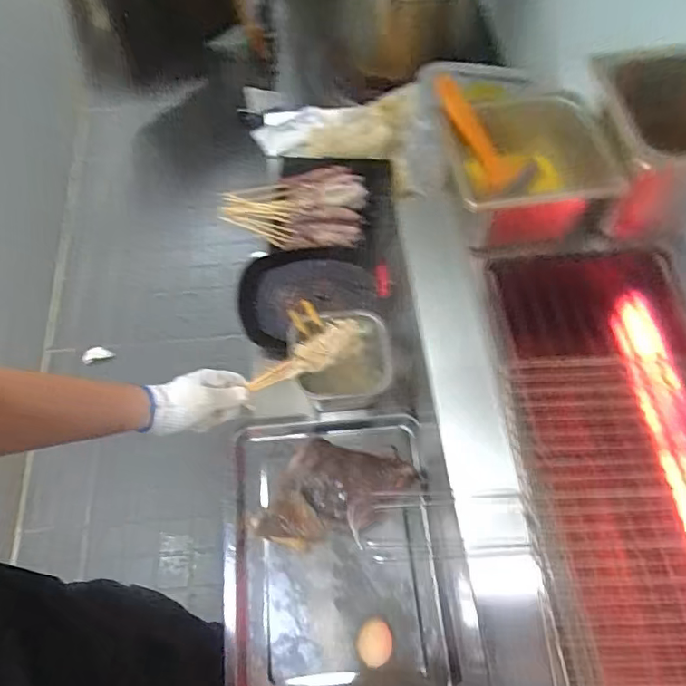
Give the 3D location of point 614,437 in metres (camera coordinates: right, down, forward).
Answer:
(0.255, 0.090, 0.500)

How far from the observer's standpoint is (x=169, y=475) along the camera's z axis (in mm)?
1446

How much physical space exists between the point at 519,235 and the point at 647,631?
17.95 inches

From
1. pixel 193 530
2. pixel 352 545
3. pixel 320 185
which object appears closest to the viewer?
pixel 352 545

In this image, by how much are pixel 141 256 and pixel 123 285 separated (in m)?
0.137

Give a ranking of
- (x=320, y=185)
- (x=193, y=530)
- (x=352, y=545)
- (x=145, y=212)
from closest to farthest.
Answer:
1. (x=352, y=545)
2. (x=320, y=185)
3. (x=193, y=530)
4. (x=145, y=212)

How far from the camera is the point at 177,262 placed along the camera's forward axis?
6.084ft

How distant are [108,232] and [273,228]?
54.64 inches

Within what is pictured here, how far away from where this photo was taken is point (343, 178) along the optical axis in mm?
942

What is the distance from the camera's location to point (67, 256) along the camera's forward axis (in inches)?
77.40

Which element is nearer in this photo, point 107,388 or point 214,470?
point 107,388

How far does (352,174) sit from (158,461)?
0.964 m

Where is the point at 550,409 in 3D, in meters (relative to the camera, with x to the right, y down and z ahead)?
(0.201, 0.066, 0.517)

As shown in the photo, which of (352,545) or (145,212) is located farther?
(145,212)

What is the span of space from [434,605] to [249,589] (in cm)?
23.5

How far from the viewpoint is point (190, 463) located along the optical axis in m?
1.450

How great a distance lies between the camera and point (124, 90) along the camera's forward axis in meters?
2.345

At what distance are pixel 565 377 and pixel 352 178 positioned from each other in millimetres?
555

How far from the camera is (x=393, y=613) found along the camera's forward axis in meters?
0.633

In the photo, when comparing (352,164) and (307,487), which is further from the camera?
(352,164)

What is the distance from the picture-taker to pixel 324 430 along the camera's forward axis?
762mm

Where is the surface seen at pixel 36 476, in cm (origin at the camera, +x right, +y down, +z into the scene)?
(-84.7, 36.9, 139.7)

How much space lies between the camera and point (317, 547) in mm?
670
